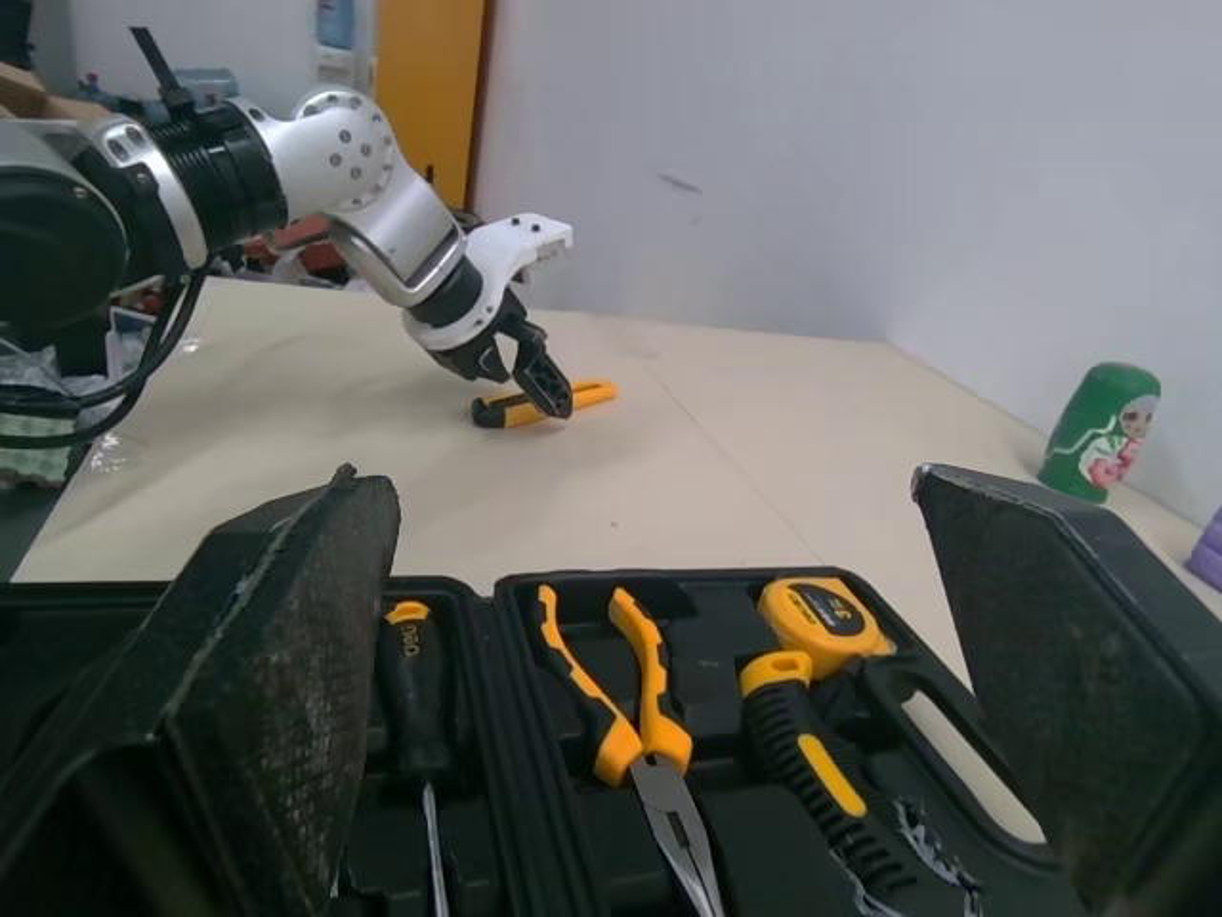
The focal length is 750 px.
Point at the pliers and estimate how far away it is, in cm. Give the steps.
Pixel: (655, 753)
Edges: (594, 769), (682, 727)
Size in the image = √((682 − 594)² + (769 − 727)²) = 98 px
Actual size ≈ 3.4 cm
Distance from the camera = focal length × actual size ÷ size in the image = 750 × 3.4 ÷ 98 = 26.0 cm
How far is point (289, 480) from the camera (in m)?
0.401
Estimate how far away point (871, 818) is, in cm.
23.7
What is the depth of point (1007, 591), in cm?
7.8
